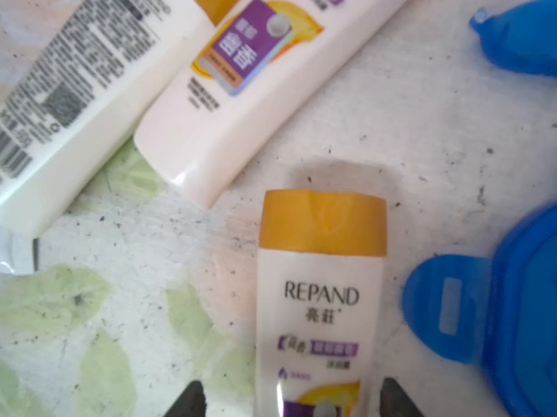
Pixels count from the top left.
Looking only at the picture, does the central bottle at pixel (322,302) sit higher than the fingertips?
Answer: yes
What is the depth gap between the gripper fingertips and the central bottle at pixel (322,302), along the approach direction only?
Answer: 12mm
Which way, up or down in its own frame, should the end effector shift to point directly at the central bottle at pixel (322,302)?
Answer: up
